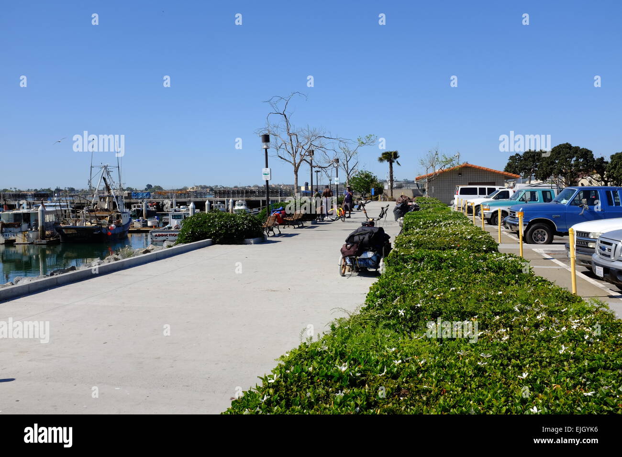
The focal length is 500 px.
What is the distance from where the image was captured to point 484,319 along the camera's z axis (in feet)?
14.5

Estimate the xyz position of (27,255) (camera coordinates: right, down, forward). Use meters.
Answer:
(-25.23, 2.40, 44.28)

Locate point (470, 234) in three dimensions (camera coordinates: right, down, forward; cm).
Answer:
(329, 13, 1030)

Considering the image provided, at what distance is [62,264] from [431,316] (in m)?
38.4

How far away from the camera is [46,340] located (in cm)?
631

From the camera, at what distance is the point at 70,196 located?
6750cm

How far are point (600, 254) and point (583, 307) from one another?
515 centimetres

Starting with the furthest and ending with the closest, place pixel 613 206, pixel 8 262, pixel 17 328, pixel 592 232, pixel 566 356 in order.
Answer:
pixel 8 262, pixel 613 206, pixel 592 232, pixel 17 328, pixel 566 356

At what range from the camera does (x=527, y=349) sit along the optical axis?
360 cm

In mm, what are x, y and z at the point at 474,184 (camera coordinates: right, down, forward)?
(16824, -4557, 51312)

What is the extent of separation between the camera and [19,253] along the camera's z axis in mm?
45969

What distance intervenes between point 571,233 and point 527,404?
6398 millimetres

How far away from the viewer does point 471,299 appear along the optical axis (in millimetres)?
4953

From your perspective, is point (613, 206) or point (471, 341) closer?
point (471, 341)

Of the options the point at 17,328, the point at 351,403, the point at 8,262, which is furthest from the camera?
the point at 8,262

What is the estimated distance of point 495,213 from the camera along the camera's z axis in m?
24.6

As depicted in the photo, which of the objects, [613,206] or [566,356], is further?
[613,206]

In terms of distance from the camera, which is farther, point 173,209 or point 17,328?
point 173,209

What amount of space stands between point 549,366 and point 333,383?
4.87ft

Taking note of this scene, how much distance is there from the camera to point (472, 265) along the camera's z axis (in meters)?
6.95

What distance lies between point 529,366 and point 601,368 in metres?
0.43

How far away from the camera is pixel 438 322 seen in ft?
14.5
